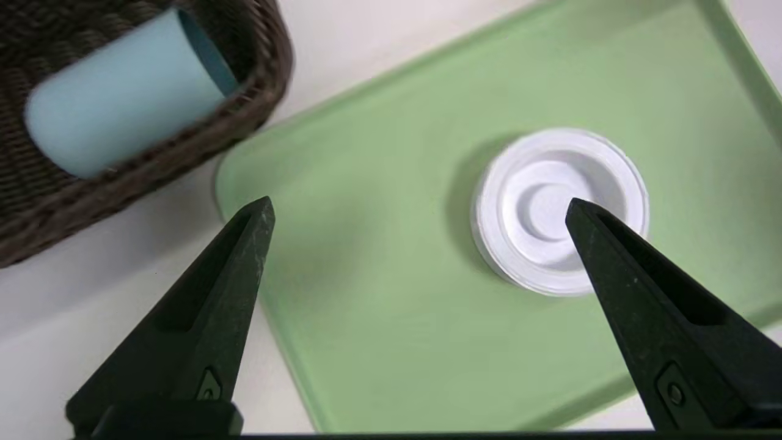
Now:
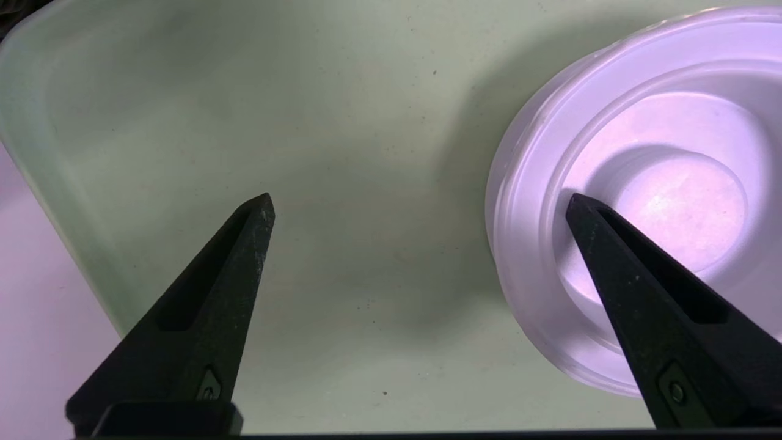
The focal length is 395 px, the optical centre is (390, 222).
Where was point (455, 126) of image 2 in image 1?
[450, 183]
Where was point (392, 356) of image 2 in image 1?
[427, 312]
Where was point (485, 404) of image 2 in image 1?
[483, 337]
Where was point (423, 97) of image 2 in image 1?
[435, 171]
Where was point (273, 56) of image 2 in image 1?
[362, 156]
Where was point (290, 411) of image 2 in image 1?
[364, 359]
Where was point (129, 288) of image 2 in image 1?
[267, 284]
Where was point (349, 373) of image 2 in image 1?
[401, 327]
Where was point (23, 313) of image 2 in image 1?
hidden
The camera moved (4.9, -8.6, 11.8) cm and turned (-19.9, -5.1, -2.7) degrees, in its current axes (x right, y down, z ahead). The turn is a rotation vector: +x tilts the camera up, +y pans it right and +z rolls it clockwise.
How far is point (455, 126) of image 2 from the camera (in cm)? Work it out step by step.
In image 1: (450, 183)
Lens distortion: small
Corrected for the turn = (450, 183) rotated by (19.9, 5.1, 2.7) degrees = (501, 35)
Disparity in y = 35 - 126 = -91 px
Pixels from centre = 35 - 222 = -187 px
Depth = (focal length * move down - pixels from centre * move ahead) / disparity = (395 * (-8.6) - (-187) * 11.8) / (-91) = (-3397 - (-2206.6)) / (-91) = -1190.4 / (-91) = 13.1 cm
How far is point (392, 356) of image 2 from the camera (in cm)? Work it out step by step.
In image 1: (427, 312)
Lens distortion: small
Corrected for the turn = (427, 312) rotated by (19.9, 5.1, 2.7) degrees = (461, 176)
Disparity in y = 176 - 356 = -180 px
Pixels from centre = 176 - 222 = -46 px
Depth = (focal length * move down - pixels from centre * move ahead) / disparity = (395 * (-8.6) - (-46) * 11.8) / (-180) = (-3397 - (-542.8)) / (-180) = -2854.2 / (-180) = 15.9 cm
